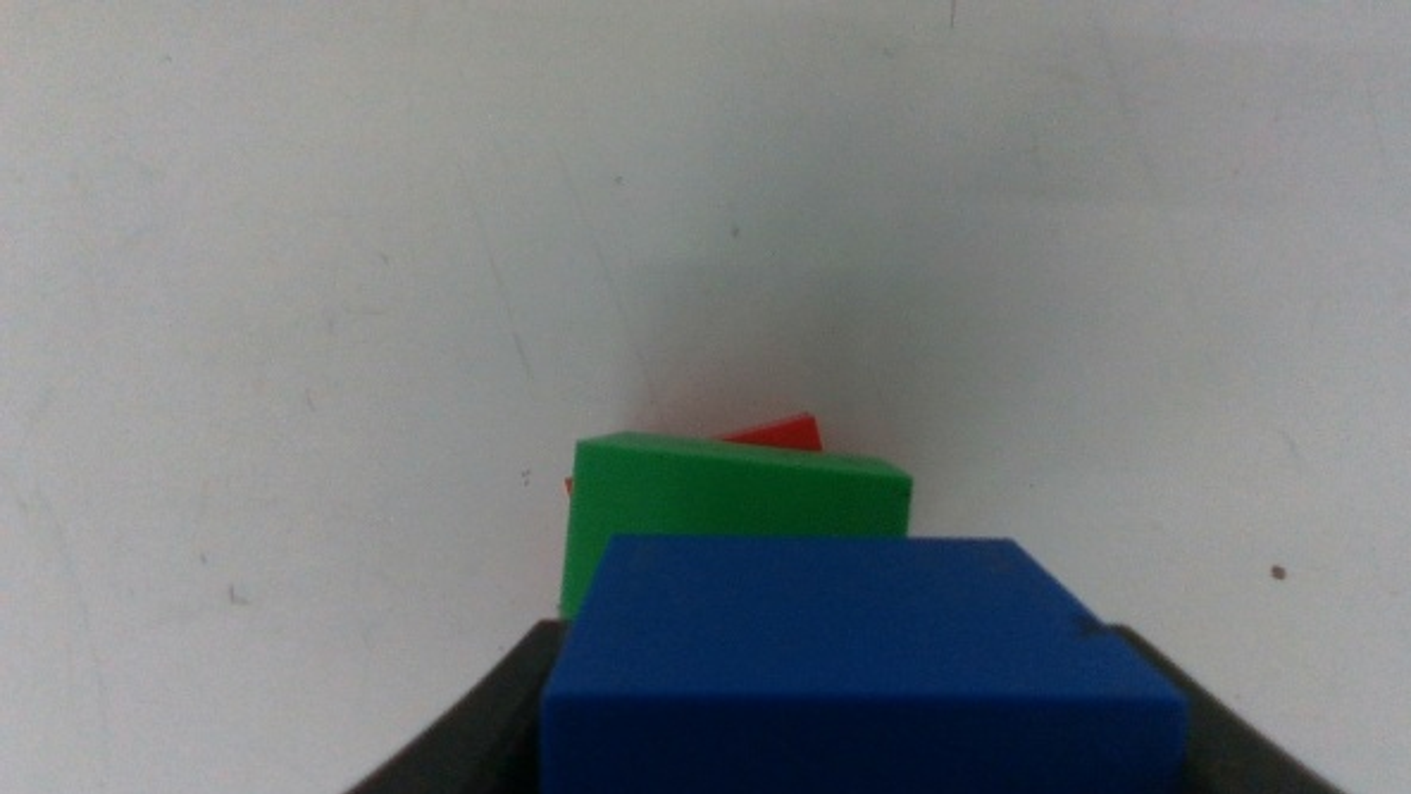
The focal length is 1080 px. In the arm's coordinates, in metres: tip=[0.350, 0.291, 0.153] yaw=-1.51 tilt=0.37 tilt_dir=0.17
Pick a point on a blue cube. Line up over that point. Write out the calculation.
Blue cube: pixel (828, 695)
Going straight down, the gripper lands at: (823, 714)
Gap right in the picture: about 0.000 m
Gap up in the picture: about 0.002 m
Picture right, in the arm's axes = (cos(yaw), sin(yaw)) = (cos(-1.51), sin(-1.51)) = (0.061, -0.998)
Picture up, in the arm's axes = (-sin(yaw), cos(yaw)) = (0.998, 0.061)
Move = gap right * picture right + gap up * picture up = 0.000 * (0.061, -0.998) + 0.002 * (0.998, 0.061) = (0.002, 0.000) m
Goal = tip + move = (0.350, 0.291) + (0.002, 0.000) = (0.352, 0.291) m
Length of the move = sqrt(0.002^2 + 0.000^2) = 0.002 m
Lined up before the move (within 0.02 m)? 0.002 < 0.02, so yes
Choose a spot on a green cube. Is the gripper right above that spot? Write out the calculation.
Green cube: pixel (663, 485)
Going straight down, the gripper lands at: (823, 714)
Gap right in the picture: about -0.027 m
Gap up in the picture: about 0.022 m
Picture right, in the arm's axes = (cos(yaw), sin(yaw)) = (cos(-1.51), sin(-1.51)) = (0.061, -0.998)
Picture up, in the arm's axes = (-sin(yaw), cos(yaw)) = (0.998, 0.061)
Move = gap right * picture right + gap up * picture up = -0.027 * (0.061, -0.998) + 0.022 * (0.998, 0.061) = (0.020, 0.028) m
Goal = tip + move = (0.350, 0.291) + (0.020, 0.028) = (0.370, 0.319) m
Length of the move = sqrt(0.020^2 + 0.028^2) = 0.034 m
Lined up (within 0.02 m)? 0.034 >= 0.02, so no
